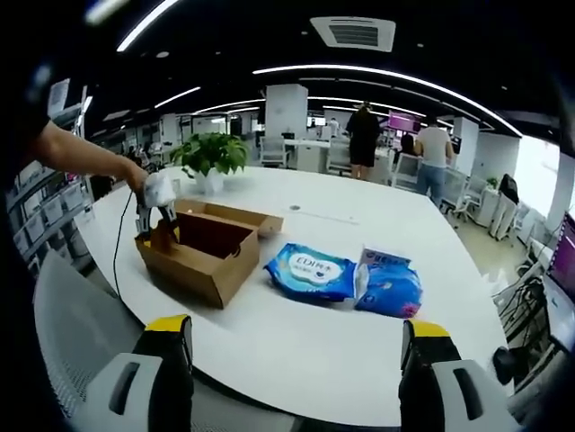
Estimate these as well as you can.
Prompt: If the large blue pack at x=304, y=272 were picked up and set down at the box at x=214, y=256, which way would it have moved across the image: left or right?
Response: left

Prompt: Which side of the large blue pack at x=304, y=272 is the potted plant at x=212, y=155 on in the image, left or right?
Response: left

Prompt: Is the box at x=214, y=256 a place that the potted plant at x=212, y=155 reaches by moving closer to the camera or farther from the camera?
Response: closer

Prompt: does moving the large blue pack at x=304, y=272 to the potted plant at x=212, y=155 mean bringing it closer to the camera or farther from the camera?
Response: farther

Prompt: Relative to the potted plant at x=212, y=155, is the large blue pack at x=304, y=272 up or down in the image?
Response: down

